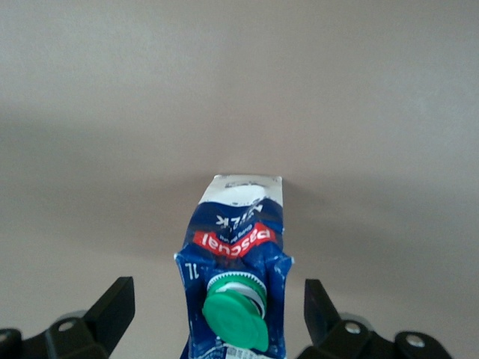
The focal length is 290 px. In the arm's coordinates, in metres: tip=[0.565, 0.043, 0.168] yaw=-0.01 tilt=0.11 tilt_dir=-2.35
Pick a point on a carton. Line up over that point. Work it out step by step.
Carton: pixel (236, 232)
Spot straight below the gripper: (222, 286)
Error right in the picture ≈ 0.007 m
Error up in the picture ≈ 0.024 m
Picture right, in the arm's axes = (cos(yaw), sin(yaw)) = (cos(-0.01), sin(-0.01)) = (1.000, -0.010)
Picture up, in the arm's axes = (-sin(yaw), cos(yaw)) = (0.010, 1.000)
Move = error right * picture right + error up * picture up = 0.007 * (1.000, -0.010) + 0.024 * (0.010, 1.000) = (0.007, 0.024) m
Target = tip + move = (0.565, 0.043) + (0.007, 0.024) = (0.572, 0.067) m
Length of the move = sqrt(0.007^2 + 0.024^2) = 0.025 m
Lined up already (within 0.02 m)? 0.025 >= 0.02, so no
